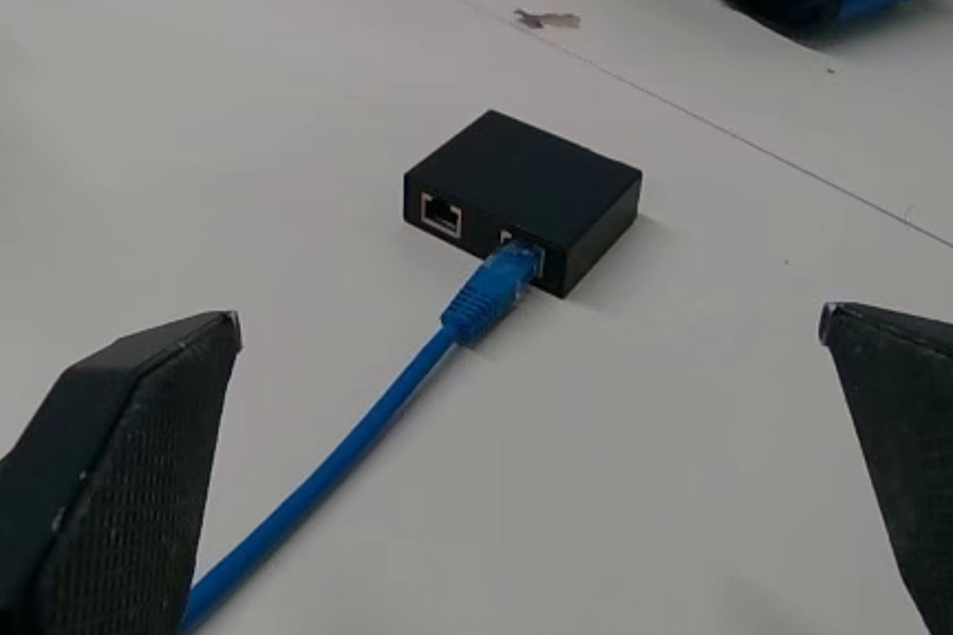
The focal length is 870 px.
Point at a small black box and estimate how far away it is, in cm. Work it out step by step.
Location: (504, 181)
Endpoints: (432, 152), (615, 241)
Apparent size = √((615 - 432)² + (241 - 152)²) = 203 px
Physical size ≈ 5.9 cm
Depth = focal length · physical size / apparent size = 870 · 5.9 / 203 = 25.3 cm
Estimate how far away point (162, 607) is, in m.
0.076
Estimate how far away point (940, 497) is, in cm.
7.8
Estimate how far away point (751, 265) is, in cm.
24.8
